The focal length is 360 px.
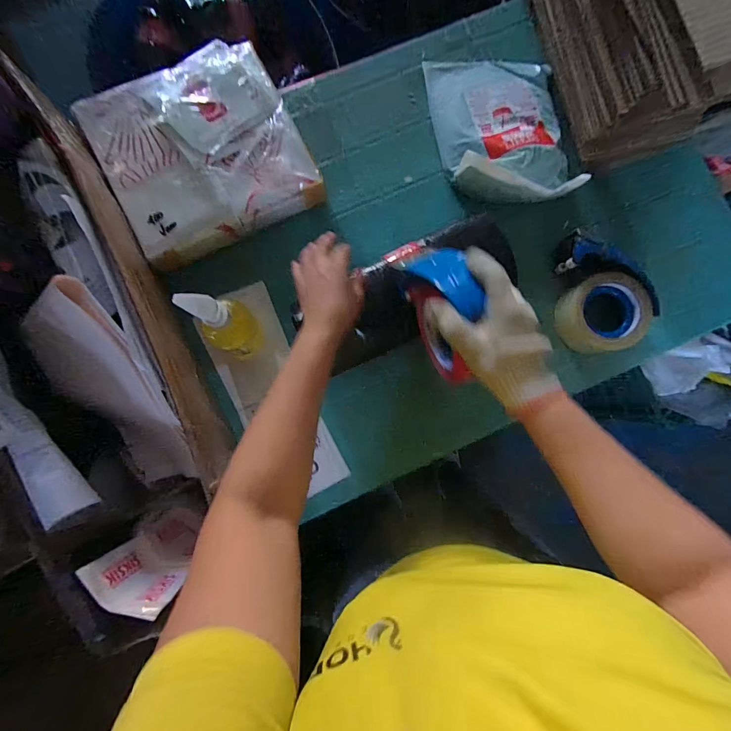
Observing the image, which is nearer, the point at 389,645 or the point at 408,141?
the point at 389,645

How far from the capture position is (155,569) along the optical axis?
37.2cm

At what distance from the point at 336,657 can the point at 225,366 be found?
0.395 metres

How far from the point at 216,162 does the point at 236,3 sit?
0.598 m

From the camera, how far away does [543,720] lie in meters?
0.163

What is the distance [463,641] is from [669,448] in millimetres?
996

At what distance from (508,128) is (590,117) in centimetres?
10.4

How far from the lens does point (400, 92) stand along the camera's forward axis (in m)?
0.549

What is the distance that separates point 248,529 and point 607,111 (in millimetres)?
635

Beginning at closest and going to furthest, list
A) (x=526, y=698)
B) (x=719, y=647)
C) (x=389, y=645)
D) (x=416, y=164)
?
(x=526, y=698), (x=389, y=645), (x=719, y=647), (x=416, y=164)

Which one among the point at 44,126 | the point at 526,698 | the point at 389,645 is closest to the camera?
the point at 526,698

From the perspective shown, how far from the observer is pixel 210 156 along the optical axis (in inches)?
18.12

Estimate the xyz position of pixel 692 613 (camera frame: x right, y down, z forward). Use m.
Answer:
(0.230, 0.175, 0.253)

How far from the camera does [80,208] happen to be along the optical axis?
367mm

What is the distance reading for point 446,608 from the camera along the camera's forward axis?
22.2cm

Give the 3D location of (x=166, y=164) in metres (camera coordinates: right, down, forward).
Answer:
(-0.261, -0.264, 0.470)

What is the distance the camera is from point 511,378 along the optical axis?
1.042ft

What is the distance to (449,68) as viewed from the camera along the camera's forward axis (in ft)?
1.786

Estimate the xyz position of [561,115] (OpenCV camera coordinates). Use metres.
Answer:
(0.289, -0.369, 0.528)

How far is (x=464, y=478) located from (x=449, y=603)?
301 mm

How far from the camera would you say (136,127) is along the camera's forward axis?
466mm

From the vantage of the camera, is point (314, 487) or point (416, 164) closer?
point (314, 487)

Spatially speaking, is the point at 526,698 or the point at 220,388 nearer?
the point at 526,698
